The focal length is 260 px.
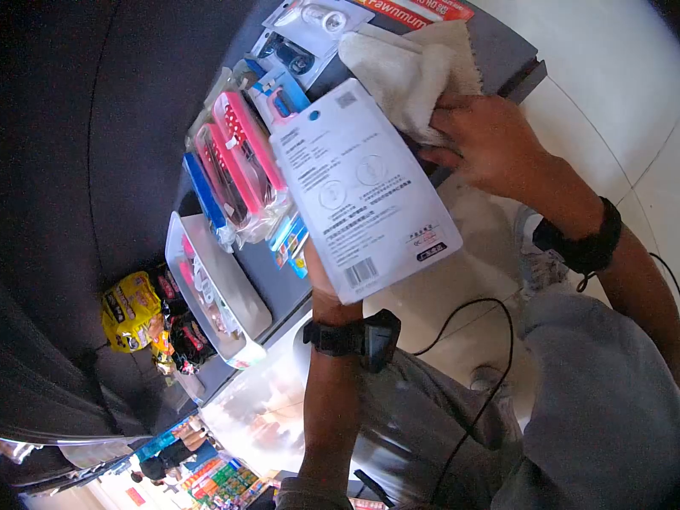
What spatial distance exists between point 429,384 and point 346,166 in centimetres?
35.9

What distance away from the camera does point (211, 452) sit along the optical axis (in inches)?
116.00

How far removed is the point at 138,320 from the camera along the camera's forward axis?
18.81 inches

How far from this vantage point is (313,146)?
199 millimetres

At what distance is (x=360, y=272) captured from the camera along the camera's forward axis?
18.1cm

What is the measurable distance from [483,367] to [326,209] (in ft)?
1.675

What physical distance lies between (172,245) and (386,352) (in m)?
0.541

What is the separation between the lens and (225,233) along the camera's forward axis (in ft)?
1.151

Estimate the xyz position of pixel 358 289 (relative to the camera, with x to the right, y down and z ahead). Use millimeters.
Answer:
(13, 24, 182)

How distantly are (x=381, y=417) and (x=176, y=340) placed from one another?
20.00 inches

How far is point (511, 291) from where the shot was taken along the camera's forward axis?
396 millimetres

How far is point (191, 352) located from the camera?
53.4 cm

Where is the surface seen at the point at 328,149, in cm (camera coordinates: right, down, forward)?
(-0.9, -8.3, 19.4)

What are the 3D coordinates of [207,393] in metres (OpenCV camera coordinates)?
(-0.746, 0.770, 1.185)

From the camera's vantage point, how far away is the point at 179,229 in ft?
1.605

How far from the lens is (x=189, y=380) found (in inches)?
43.18
